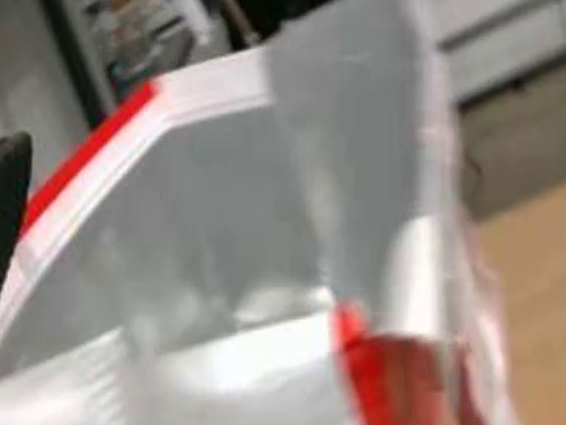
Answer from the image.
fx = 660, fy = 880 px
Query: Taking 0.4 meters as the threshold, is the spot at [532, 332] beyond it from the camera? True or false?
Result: True
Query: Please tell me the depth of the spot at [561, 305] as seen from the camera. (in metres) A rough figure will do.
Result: Approximately 0.6 meters.
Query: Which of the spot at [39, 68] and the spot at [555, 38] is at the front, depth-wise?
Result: The spot at [39, 68] is nearer.
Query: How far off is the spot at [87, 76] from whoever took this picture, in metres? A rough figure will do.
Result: Its depth is about 1.3 meters.
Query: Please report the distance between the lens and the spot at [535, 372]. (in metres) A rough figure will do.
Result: The spot at [535, 372] sits about 0.5 meters away.
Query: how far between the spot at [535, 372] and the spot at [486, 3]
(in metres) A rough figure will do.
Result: Best guess: 2.4 meters.
